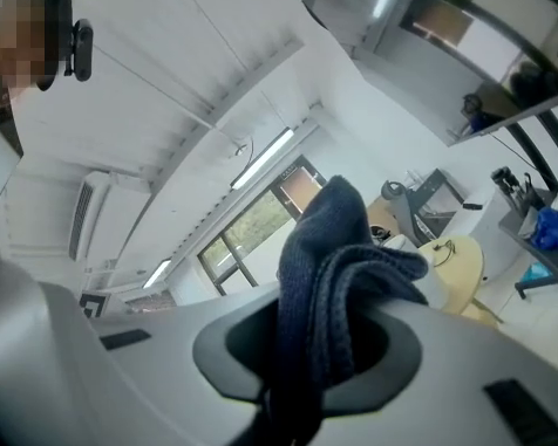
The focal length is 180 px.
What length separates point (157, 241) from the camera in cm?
336.3

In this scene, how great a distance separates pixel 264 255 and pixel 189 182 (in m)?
2.058

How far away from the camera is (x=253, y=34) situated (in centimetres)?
113.8

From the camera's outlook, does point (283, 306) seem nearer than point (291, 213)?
Yes

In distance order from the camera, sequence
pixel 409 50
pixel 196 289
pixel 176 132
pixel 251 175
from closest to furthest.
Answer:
pixel 409 50, pixel 176 132, pixel 251 175, pixel 196 289

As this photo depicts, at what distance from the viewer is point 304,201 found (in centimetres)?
338.2

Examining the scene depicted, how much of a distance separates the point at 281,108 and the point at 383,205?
219.9 centimetres

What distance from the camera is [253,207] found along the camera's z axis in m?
3.820

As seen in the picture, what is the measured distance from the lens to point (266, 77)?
1.491m

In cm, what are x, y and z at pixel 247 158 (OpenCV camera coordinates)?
(-56.4, -110.2, 293.5)

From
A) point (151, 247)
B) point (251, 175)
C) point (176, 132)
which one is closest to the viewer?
point (176, 132)

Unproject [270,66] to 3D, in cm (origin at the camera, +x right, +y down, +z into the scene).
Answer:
(-16.2, -166.5, 145.0)

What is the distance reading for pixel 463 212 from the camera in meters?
0.906

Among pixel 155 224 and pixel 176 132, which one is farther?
pixel 155 224

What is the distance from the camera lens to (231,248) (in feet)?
13.311

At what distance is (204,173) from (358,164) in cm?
248.7

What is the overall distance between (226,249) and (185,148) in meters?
2.695

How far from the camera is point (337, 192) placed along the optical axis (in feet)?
0.305

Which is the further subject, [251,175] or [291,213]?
[291,213]

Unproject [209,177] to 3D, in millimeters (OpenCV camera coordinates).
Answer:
(-1151, -709, 2764)

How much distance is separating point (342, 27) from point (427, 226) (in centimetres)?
164.7

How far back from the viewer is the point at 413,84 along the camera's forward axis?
0.398 metres

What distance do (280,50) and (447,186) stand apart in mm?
2288
